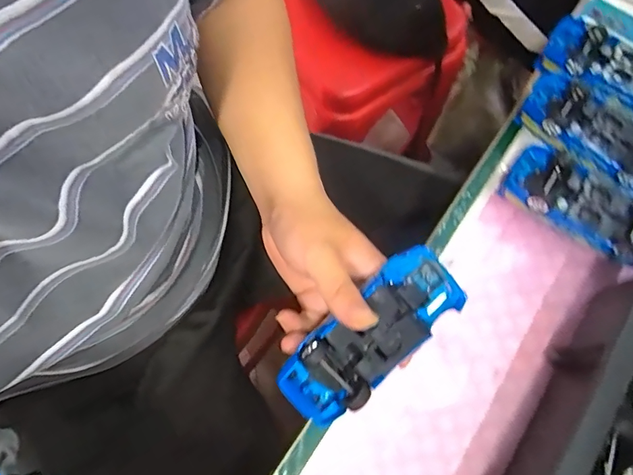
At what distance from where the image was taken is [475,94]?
1169mm

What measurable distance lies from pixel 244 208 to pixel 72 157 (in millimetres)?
207

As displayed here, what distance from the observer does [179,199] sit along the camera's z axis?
1.116ft

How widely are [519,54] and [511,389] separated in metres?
0.696

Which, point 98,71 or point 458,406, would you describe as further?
point 458,406

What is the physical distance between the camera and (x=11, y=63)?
7.35 inches

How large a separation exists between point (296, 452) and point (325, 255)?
0.155m

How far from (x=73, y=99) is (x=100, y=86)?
0.65 inches

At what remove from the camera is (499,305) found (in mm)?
370

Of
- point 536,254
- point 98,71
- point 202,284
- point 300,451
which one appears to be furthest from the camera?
point 202,284

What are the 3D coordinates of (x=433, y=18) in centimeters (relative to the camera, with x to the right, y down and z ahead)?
(16.8, -31.4, 63.0)

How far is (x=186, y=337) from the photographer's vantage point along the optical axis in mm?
412

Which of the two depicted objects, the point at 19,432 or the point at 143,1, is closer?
the point at 143,1

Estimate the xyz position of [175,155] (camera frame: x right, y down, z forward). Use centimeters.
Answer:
(-10.4, -6.0, 32.4)

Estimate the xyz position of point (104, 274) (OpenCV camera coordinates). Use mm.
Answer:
(-145, 25, 300)

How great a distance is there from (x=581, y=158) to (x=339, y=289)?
0.872ft

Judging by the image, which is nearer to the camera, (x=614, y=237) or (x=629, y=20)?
(x=614, y=237)

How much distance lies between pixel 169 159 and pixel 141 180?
1.00 inches

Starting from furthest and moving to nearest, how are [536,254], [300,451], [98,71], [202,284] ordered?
[202,284]
[536,254]
[300,451]
[98,71]

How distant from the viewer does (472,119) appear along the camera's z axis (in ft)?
3.822

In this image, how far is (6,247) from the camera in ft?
0.748

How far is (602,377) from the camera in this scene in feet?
0.900

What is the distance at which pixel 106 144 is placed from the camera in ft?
0.876
